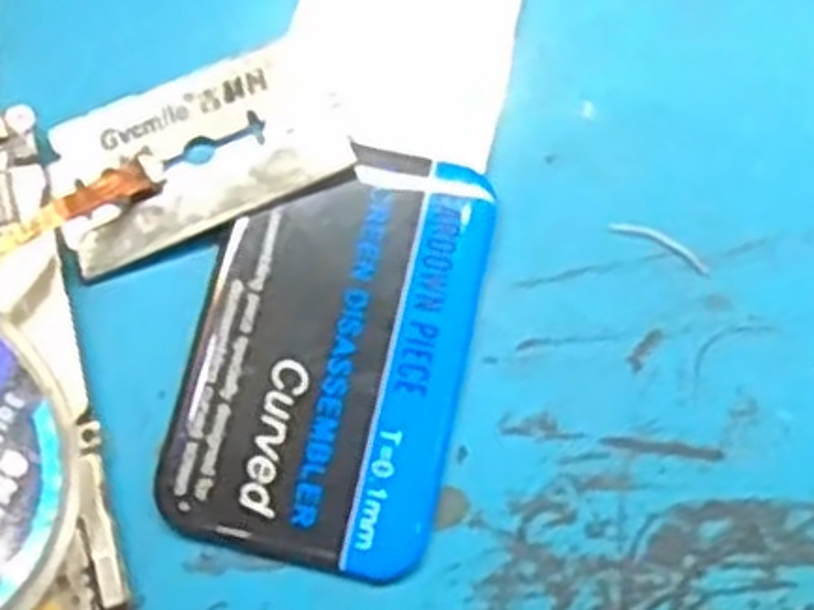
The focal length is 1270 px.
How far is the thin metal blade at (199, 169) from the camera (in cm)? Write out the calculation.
Endpoints: (62, 231), (336, 111)
Physical size ≈ 4.1 cm
Apparent size = √((336 − 62)² + (231 − 111)²) = 299 px
Depth = focal length × physical size ÷ apparent size = 1270 × 4.1 ÷ 299 = 17.4 cm
